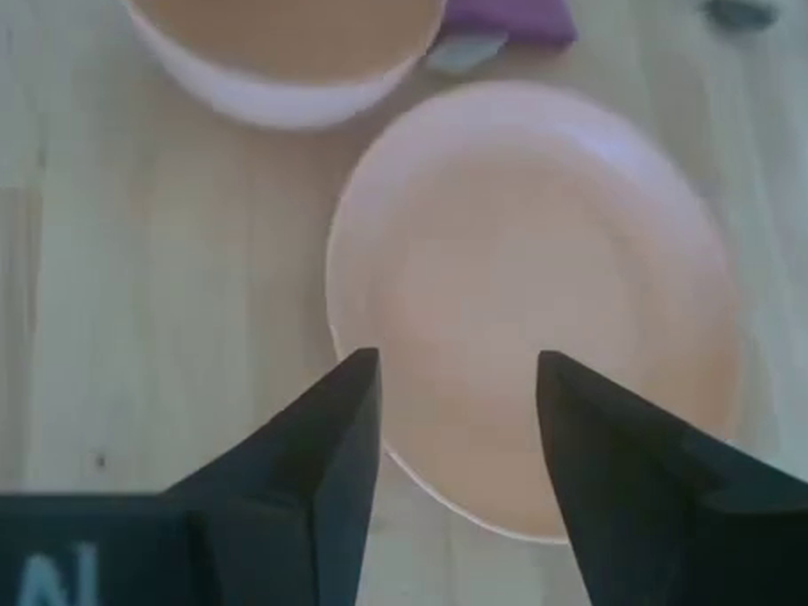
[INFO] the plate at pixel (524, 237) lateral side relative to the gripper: right
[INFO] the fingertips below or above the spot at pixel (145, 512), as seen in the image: above
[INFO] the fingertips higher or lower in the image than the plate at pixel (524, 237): lower
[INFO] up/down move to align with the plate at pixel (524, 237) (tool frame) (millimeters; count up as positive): -40
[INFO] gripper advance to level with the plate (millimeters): 251
